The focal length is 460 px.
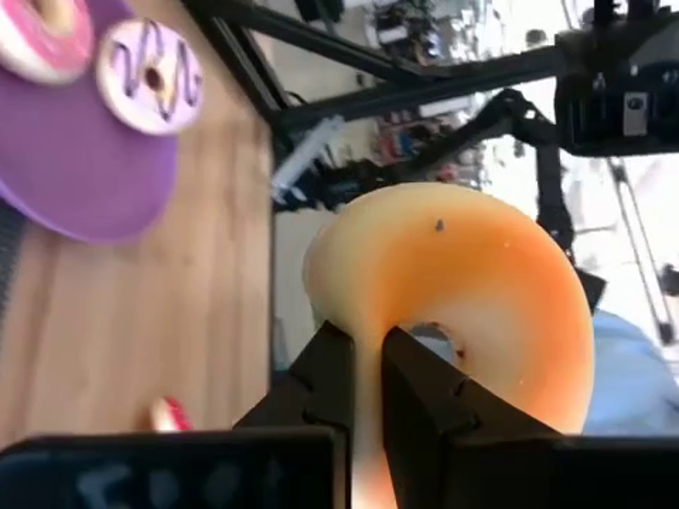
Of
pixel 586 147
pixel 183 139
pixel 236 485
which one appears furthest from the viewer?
pixel 183 139

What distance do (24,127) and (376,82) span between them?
480mm

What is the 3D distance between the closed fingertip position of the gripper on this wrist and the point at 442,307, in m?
0.020

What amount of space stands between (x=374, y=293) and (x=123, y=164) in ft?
1.028

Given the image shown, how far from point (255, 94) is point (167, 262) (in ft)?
1.056

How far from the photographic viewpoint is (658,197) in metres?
2.754

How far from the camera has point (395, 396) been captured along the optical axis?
81 millimetres

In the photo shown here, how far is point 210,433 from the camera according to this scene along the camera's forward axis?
36 mm

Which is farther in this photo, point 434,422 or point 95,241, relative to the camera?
point 95,241

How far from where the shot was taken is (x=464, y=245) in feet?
0.353

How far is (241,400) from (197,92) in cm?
30.3

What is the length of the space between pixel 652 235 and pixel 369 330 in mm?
3239

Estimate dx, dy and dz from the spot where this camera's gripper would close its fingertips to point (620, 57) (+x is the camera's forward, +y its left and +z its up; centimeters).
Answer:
(10.0, -12.0, 11.0)

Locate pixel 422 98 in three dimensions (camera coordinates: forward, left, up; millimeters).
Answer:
(615, -110, 208)

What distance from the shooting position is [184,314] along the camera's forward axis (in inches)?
16.06

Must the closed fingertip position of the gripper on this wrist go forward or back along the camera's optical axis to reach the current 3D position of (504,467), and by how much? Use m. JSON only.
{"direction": "back", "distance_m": 0.064}

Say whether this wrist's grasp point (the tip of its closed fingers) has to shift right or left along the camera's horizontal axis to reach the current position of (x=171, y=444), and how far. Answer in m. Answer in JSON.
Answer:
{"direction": "left", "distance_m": 0.020}

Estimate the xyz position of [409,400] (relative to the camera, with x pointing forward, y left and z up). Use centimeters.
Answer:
(7.3, -1.1, -2.3)

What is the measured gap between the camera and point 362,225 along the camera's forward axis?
0.104m

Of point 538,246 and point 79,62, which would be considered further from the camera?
point 79,62

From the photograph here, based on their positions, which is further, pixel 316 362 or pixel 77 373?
pixel 77 373

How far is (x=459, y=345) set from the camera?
0.388 ft

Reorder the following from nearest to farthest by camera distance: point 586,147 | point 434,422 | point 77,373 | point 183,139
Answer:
point 434,422
point 586,147
point 77,373
point 183,139

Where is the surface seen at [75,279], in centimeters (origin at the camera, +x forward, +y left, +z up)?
(30.0, 17.7, -1.7)

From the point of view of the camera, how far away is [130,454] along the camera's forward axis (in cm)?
3.4

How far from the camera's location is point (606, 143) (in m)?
0.228
